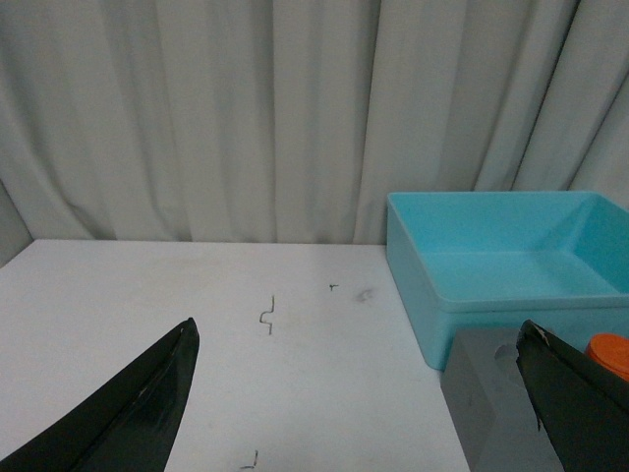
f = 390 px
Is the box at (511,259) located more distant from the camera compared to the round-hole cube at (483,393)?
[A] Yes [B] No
[A] Yes
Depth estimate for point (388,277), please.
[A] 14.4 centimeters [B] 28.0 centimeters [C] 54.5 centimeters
[C] 54.5 centimeters
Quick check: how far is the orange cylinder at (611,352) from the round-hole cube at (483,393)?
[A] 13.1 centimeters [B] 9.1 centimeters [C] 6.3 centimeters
[A] 13.1 centimeters
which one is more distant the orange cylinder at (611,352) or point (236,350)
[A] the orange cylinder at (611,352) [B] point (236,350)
[B] point (236,350)
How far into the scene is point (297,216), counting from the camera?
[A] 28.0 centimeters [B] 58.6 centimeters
[B] 58.6 centimeters
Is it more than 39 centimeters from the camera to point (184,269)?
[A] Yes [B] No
[A] Yes
